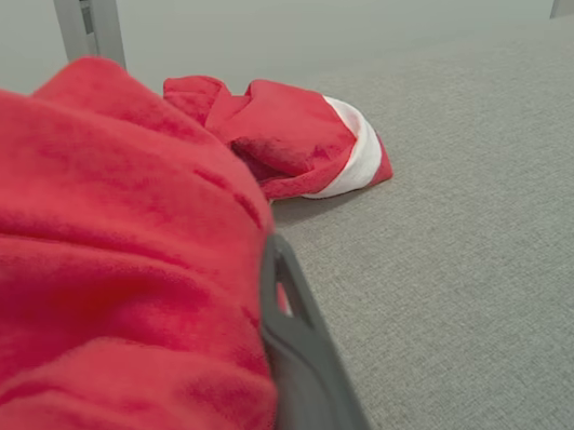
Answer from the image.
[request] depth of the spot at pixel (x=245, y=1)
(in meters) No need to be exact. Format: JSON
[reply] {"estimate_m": 0.86}
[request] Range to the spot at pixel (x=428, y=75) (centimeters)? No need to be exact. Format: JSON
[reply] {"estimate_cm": 60}
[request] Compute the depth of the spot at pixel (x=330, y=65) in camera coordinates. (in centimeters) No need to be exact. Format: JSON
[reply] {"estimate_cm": 100}
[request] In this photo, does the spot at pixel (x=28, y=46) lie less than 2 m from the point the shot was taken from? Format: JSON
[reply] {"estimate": true}
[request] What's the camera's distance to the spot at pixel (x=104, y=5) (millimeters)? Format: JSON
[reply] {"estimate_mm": 751}
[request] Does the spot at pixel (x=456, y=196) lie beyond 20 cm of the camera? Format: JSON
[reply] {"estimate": true}
